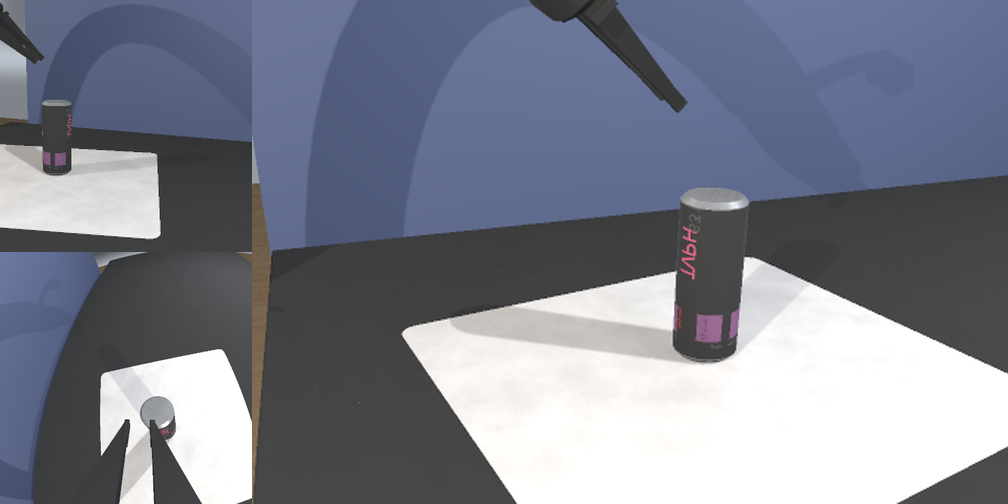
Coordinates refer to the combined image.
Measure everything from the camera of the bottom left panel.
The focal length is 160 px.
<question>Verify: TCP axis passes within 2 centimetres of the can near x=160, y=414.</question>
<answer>no</answer>
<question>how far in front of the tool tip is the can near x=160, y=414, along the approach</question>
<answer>2.6 inches</answer>
